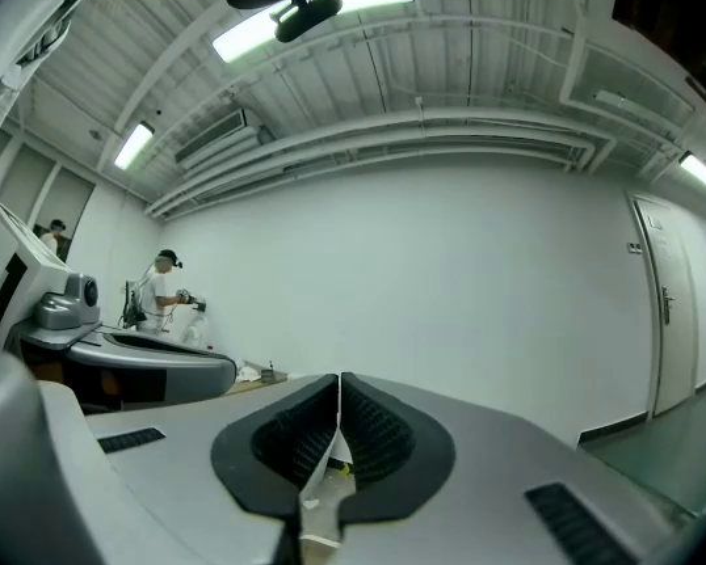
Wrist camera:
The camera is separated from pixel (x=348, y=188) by 1.79m.
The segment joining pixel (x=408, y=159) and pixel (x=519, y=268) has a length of 1.36m.
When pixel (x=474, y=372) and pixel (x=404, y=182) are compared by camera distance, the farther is pixel (x=404, y=182).
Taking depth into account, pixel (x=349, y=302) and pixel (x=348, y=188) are 1.09m apart.
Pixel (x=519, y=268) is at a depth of 1.22m.
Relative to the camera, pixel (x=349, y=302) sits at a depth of 1.53m.
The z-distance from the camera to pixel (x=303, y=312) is 1.61m.
